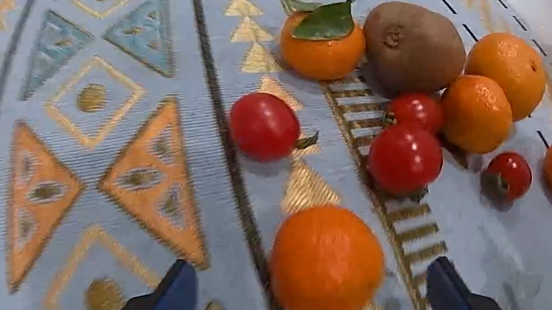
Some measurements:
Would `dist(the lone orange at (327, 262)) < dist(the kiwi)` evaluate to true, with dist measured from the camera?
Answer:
yes
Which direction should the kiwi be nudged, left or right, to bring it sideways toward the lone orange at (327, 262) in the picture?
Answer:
left
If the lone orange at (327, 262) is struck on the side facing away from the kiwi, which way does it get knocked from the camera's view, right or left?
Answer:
right
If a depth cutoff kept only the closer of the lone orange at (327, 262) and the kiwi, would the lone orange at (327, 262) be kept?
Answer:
yes
